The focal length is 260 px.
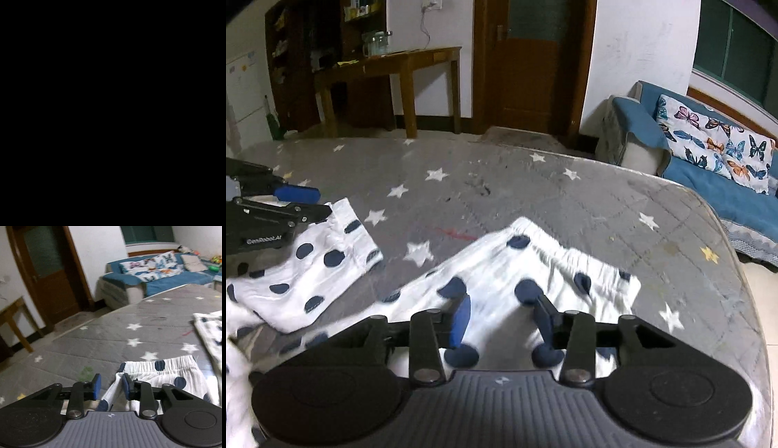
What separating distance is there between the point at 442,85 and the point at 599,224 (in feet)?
6.847

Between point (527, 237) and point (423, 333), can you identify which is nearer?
point (423, 333)

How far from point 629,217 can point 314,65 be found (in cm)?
397.8

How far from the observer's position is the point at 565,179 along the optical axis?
29.1cm

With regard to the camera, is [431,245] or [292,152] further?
[292,152]

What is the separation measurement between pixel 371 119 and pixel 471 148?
2453mm

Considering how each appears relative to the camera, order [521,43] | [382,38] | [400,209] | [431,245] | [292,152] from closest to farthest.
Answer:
[431,245] → [400,209] → [292,152] → [382,38] → [521,43]

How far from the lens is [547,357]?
13.5 centimetres

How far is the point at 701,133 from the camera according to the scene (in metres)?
1.201

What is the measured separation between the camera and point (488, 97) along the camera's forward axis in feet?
6.247

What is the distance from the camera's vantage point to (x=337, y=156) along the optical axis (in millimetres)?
335

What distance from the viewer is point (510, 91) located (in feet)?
6.173

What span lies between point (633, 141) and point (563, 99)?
3.717 ft

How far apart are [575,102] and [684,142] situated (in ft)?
2.713

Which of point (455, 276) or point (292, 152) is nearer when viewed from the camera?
point (455, 276)

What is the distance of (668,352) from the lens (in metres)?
0.058

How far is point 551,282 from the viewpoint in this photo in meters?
0.161

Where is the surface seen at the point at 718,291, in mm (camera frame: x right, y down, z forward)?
(209, 50, 177)

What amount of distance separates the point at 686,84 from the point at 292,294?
2.176 meters

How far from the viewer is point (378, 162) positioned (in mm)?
311

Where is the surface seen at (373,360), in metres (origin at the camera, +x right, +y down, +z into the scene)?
(-0.034, 0.032, 0.057)

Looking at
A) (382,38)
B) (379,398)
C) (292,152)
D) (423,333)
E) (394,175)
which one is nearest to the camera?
(379,398)

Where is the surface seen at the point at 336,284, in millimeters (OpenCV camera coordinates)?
(-128, 35, 168)
